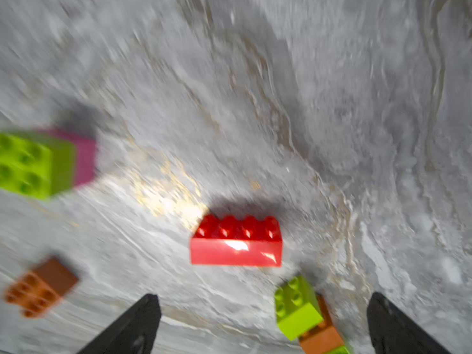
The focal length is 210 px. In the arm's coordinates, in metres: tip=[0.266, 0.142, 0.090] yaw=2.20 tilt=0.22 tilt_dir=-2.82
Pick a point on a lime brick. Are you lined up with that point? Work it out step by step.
Lime brick: pixel (297, 310)
Where the gripper would land: (260, 242)
Error right in the image ≈ 0.029 m
Error up in the image ≈ -0.056 m
Image right, in the arm's axes = (cos(yaw), sin(yaw)) = (cos(2.20), sin(2.20)) = (-0.589, 0.808)
Image up, in the arm's axes = (-sin(yaw), cos(yaw)) = (-0.808, -0.589)
Move = error right · image right + error up · image up = 0.029 · (-0.589, 0.808) + (-0.056) · (-0.808, -0.589) = (0.028, 0.056) m
Target = tip + move = (0.266, 0.142) + (0.028, 0.056) = (0.294, 0.198) m
Distance to move = √(0.028² + 0.056²) = 0.063 m
Lined up (within 0.02 m)? 0.063 ≥ 0.02, so no
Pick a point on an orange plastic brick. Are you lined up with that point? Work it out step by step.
Orange plastic brick: pixel (44, 285)
Where the gripper would land: (260, 242)
Error right in the image ≈ -0.173 m
Error up in the image ≈ -0.044 m
Image right, in the arm's axes = (cos(yaw), sin(yaw)) = (cos(2.20), sin(2.20)) = (-0.589, 0.808)
Image up, in the arm's axes = (-sin(yaw), cos(yaw)) = (-0.808, -0.589)
Move = error right · image right + error up · image up = -0.173 · (-0.589, 0.808) + (-0.044) · (-0.808, -0.589) = (0.137, -0.114) m
Target = tip + move = (0.266, 0.142) + (0.137, -0.114) = (0.403, 0.028) m
Distance to move = √(0.137² + (-0.114)²) = 0.178 m
Lined up (within 0.02 m)? 0.178 ≥ 0.02, so no
